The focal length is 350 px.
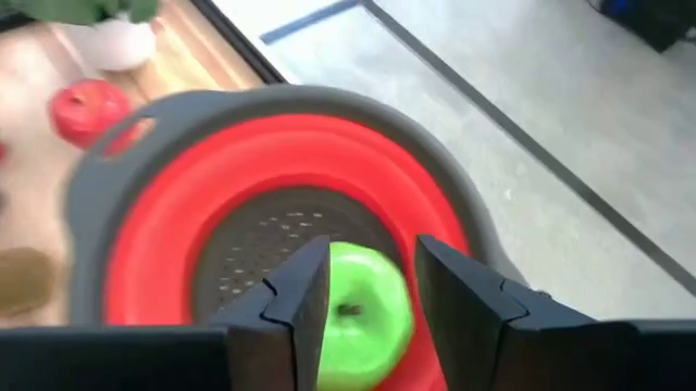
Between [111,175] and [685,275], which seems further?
[685,275]

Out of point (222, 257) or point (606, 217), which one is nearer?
point (222, 257)

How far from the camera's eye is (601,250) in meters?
1.411

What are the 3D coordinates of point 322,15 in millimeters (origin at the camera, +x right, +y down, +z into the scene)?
(-124, -941, 1877)

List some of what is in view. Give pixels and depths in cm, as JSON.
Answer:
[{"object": "green apple", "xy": [350, 316], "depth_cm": 16.6}]

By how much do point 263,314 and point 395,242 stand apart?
0.602 feet

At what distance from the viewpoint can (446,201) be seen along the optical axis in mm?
204

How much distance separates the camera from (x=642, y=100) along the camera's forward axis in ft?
5.990

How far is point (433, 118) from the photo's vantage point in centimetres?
163.4

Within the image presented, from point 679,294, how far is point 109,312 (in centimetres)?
187.0

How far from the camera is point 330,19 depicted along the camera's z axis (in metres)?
1.875

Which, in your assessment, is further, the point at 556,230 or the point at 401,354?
the point at 556,230

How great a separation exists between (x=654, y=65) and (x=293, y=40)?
1.994m

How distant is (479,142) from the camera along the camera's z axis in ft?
5.236

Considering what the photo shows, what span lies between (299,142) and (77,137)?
28.7 centimetres

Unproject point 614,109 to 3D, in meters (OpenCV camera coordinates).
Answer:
(1.368, -0.424, 1.780)

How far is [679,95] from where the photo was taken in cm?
187.1

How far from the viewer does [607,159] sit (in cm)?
163.0
